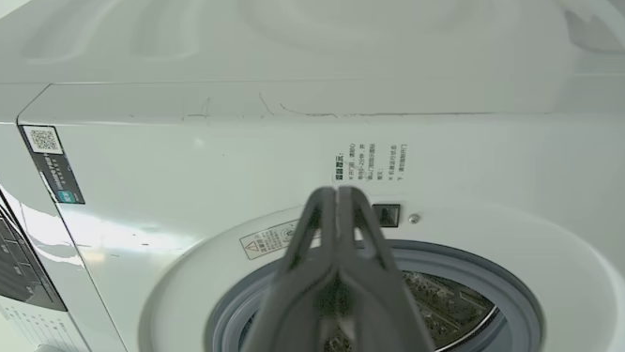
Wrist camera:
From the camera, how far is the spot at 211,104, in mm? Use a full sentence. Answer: From where the picture was taken, the spot at 211,104 is about 305 millimetres away.
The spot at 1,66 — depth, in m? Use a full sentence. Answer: The camera sees the spot at 1,66 at a depth of 0.366 metres.
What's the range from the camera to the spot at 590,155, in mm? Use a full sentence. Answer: The camera sees the spot at 590,155 at a depth of 297 millimetres.
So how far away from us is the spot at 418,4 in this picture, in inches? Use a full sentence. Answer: The depth of the spot at 418,4 is 18.7 inches.
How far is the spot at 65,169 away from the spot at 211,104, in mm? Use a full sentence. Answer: Going straight from the spot at 65,169 to the spot at 211,104 covers 114 millimetres.
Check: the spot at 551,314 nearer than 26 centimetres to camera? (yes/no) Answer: no
